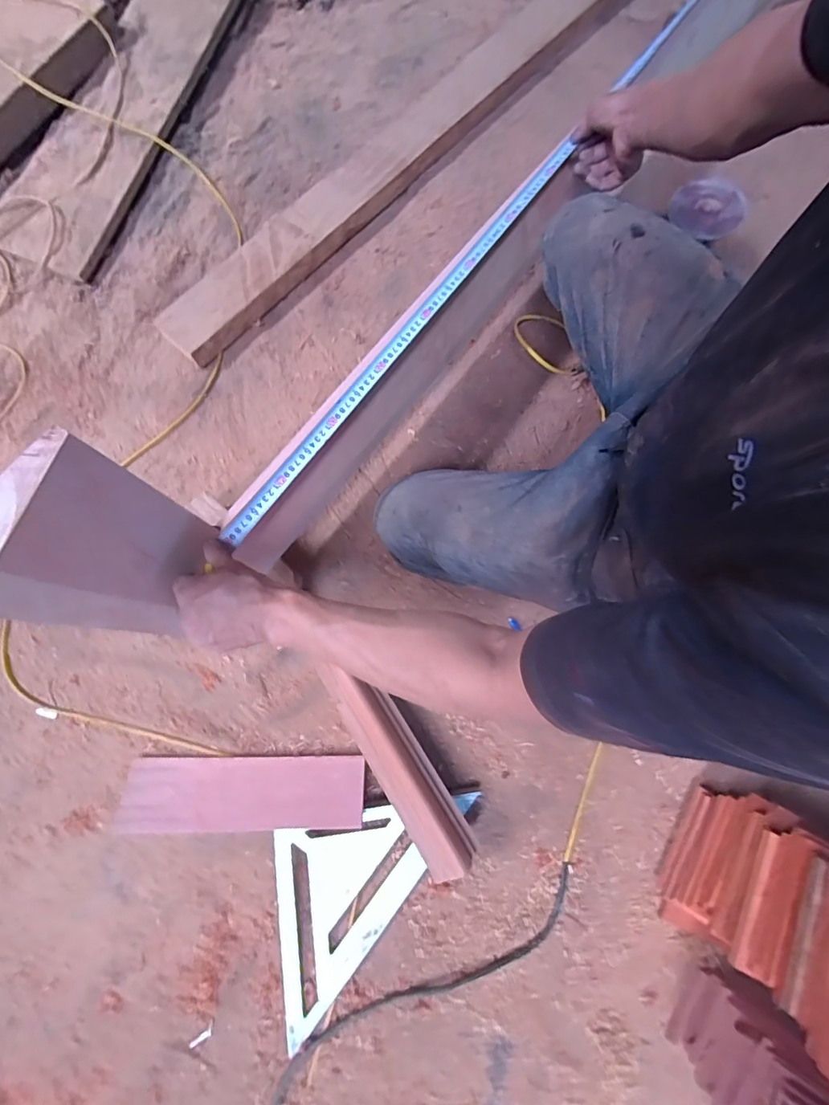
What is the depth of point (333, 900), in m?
0.637
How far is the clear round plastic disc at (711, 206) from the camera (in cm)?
77.8
